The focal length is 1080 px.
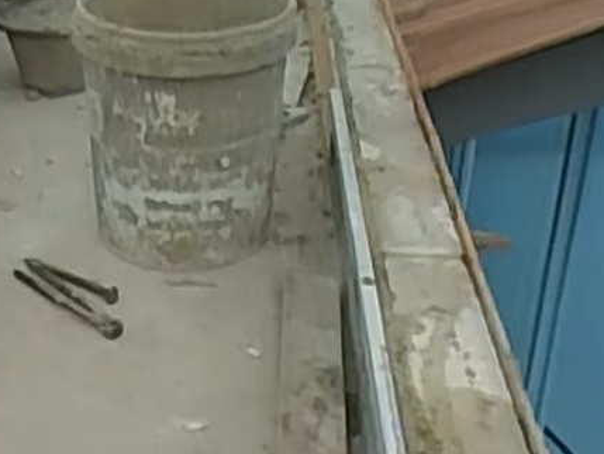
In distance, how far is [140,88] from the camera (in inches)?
53.64

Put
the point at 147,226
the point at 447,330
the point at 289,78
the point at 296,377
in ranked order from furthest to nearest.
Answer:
the point at 289,78 → the point at 147,226 → the point at 296,377 → the point at 447,330

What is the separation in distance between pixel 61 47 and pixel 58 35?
0.083 feet

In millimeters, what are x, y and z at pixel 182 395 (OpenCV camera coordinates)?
(-144, 203, 1298)

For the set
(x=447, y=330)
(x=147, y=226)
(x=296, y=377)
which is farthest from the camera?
(x=147, y=226)

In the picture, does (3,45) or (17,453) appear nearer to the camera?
(17,453)

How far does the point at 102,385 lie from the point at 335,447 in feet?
1.03

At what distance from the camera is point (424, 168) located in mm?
1478

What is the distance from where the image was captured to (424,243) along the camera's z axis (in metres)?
1.29

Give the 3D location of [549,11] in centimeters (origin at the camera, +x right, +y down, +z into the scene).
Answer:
(61.4, -53.9, 280.6)

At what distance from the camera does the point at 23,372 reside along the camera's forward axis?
135.7 cm

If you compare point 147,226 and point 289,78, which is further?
point 289,78

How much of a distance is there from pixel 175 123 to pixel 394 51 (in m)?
0.51

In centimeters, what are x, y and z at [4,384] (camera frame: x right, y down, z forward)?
(-37.9, 20.2, 135.0)

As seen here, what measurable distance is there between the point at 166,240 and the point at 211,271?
0.251 feet

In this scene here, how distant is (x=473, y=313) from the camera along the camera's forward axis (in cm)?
118.1

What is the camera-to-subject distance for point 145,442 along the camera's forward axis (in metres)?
1.23

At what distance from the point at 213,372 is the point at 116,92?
0.39 meters

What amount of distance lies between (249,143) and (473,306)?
398 mm

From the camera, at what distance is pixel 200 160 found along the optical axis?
56.33 inches

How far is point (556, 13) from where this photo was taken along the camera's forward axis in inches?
109.97

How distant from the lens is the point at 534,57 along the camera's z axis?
8.841ft

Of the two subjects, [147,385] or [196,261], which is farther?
[196,261]
